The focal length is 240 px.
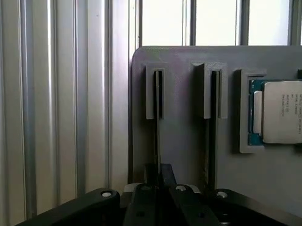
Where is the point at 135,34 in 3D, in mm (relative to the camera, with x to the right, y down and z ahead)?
(-11, -59, 178)

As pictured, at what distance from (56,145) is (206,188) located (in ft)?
0.38

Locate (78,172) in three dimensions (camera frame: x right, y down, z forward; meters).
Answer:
(-0.055, 0.045, 0.181)

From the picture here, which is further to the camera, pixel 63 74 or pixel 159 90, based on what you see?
pixel 63 74

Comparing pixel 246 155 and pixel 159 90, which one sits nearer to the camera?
pixel 159 90

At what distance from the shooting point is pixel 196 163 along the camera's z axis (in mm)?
178

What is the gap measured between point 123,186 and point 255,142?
0.330 feet

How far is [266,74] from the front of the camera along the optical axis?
162 millimetres

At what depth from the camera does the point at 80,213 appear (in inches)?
3.56

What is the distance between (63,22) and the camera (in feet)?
0.57

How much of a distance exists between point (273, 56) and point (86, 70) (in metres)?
0.14

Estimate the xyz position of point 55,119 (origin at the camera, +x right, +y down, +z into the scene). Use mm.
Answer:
(-72, 5, 178)

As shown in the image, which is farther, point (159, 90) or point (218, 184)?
point (218, 184)

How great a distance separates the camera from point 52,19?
17.3cm

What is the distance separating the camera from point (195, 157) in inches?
6.99

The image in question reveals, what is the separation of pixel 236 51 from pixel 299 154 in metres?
0.09

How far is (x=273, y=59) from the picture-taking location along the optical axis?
175mm

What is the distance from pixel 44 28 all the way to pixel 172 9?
9.6cm

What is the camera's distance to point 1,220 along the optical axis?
0.588 ft

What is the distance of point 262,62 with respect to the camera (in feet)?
0.57

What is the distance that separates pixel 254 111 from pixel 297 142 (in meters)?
0.04
